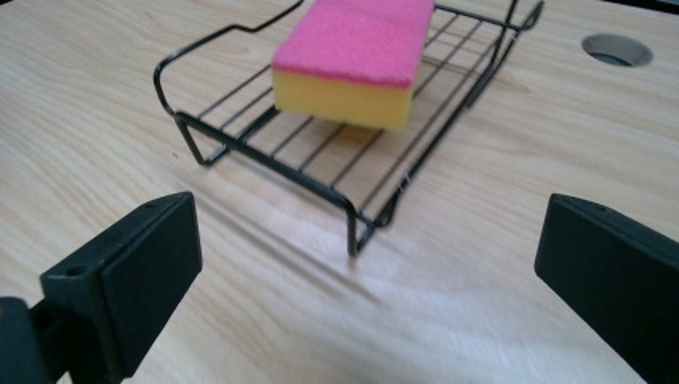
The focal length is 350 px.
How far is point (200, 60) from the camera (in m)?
0.287
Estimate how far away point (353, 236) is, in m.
0.152
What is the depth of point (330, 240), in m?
0.177
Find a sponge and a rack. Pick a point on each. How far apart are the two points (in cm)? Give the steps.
Sponge: pixel (345, 61), depth ≈ 16.3 cm
Rack: pixel (370, 160), depth ≈ 21.0 cm
Difference in the image plane ≈ 4.6 cm
Depth difference = 21.0 - 16.3 = 4.7 cm
Total distance = √(difference in the image plane² + depth difference²) = √(4.6² + 4.7²) = 6.6 cm
